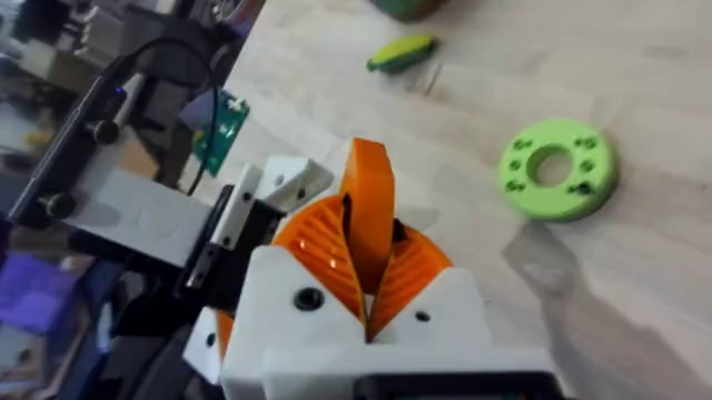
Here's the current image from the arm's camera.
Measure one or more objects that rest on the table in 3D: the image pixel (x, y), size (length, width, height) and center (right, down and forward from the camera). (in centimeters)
green plastic ring: [591, 181], [8.7, 8.3, 2.2], [16.6, -2.2, 33.3] cm

